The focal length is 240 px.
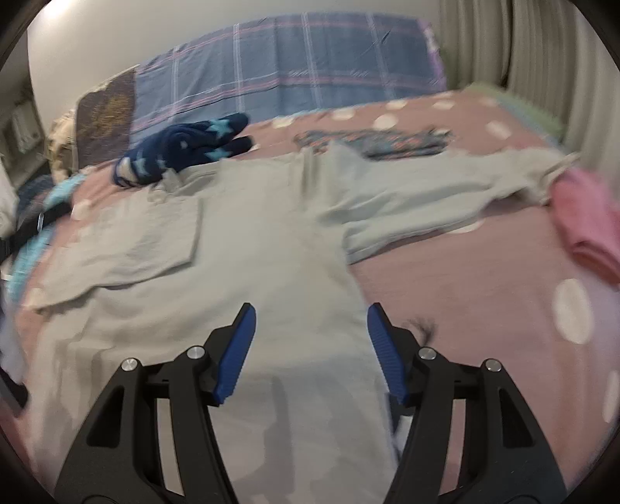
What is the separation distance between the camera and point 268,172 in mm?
317

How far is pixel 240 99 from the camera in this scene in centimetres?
78.3

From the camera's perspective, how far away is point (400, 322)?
16.0 centimetres

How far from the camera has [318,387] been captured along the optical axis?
13.4 cm

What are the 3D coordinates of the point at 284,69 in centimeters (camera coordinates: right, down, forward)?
(-10.5, -70.8, 76.3)

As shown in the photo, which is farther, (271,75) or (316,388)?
(271,75)

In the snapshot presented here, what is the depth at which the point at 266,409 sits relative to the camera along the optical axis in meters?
0.13

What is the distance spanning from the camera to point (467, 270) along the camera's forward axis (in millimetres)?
172

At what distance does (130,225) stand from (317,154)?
0.30 metres

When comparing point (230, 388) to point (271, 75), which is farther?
point (271, 75)

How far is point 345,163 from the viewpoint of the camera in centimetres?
27.0

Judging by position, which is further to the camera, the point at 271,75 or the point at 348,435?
the point at 271,75

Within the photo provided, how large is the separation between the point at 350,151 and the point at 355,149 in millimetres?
22

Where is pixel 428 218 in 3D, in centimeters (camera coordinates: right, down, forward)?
(11.8, -2.8, 21.7)

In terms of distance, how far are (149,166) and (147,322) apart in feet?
1.00

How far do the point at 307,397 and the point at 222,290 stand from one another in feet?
0.38

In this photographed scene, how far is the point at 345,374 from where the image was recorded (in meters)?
0.14

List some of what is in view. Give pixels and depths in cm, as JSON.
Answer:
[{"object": "grey garment", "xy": [252, 240], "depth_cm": 23.4}, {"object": "pink dotted bedspread", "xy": [484, 279], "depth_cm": 16.2}]
